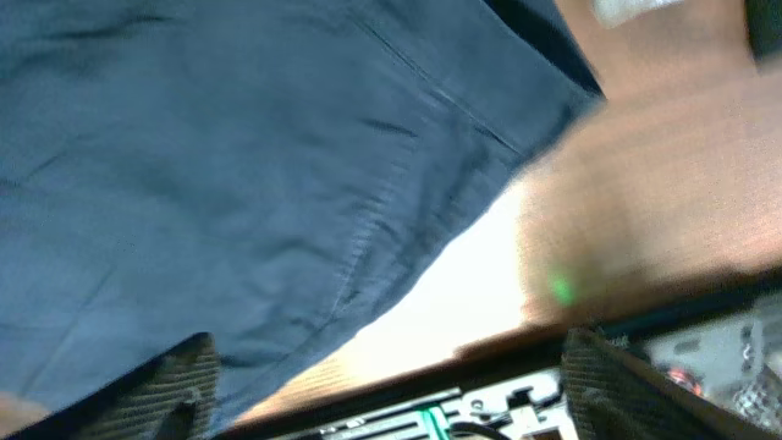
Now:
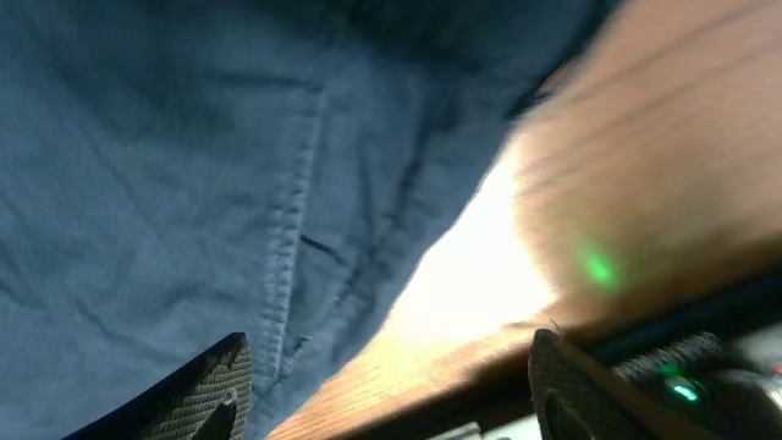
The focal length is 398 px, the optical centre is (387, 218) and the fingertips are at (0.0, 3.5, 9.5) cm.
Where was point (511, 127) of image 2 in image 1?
[513, 175]
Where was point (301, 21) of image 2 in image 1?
[412, 98]
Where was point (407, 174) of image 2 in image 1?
[451, 190]
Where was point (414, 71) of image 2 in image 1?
[466, 133]
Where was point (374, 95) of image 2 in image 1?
[442, 142]
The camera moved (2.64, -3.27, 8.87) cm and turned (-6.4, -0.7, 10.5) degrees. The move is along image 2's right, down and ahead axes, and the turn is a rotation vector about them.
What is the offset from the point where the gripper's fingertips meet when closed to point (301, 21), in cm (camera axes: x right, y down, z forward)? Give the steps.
In image 1: (412, 98)
Lens distortion: small
Without the rotation = (412, 98) rotated by (6.4, 0.7, -10.5) degrees = (391, 45)
Shift in x = 391 - 301 = 90 px
Pixels from centre = 391 - 387 = 4 px
Depth = (focal length · move right - pixels from centre · move ahead) / shift = (398 · 2.64 - 4 · 8.87) / 90 = (1050.72 - 35.48) / 90 = 1015.24 / 90 = 11.3 cm
Right of the camera = (x - centre x) · depth / focal length = (301 - 387) · 11.3 / 398 = -2.4 cm
Down from the camera = (y - centre y) · depth / focal length = (21 - 218) · 11.3 / 398 = -5.6 cm
Offset = (right, down, depth) - fingertips = (-2.4, -5.6, 11.3) - (0.0, 3.5, 9.5) = (-2.4, -9.1, 1.8) cm
Between the fingers? no
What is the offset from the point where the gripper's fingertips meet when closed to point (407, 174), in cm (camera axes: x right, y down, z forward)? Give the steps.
In image 1: (451, 190)
Lens distortion: small
Without the rotation = (451, 190) rotated by (6.4, 0.7, -10.5) degrees = (447, 133)
Shift in y = 133 - 174 = -41 px
Pixels from centre = 133 - 218 = -85 px
Depth = (focal length · move down - pixels from centre · move ahead) / shift = (398 · (-3.27) - (-85) · 8.87) / (-41) = (-1301.46 - (-753.95)) / (-41) = -547.51 / (-41) = 13.4 cm
Right of the camera = (x - centre x) · depth / focal length = (407 - 387) · 13.4 / 398 = 0.7 cm
Down from the camera = (y - centre y) · depth / focal length = (174 - 218) · 13.4 / 398 = -1.5 cm
Offset = (right, down, depth) - fingertips = (0.7, -1.5, 13.4) - (0.0, 3.5, 9.5) = (0.7, -5.0, 3.9) cm
Between the fingers? no
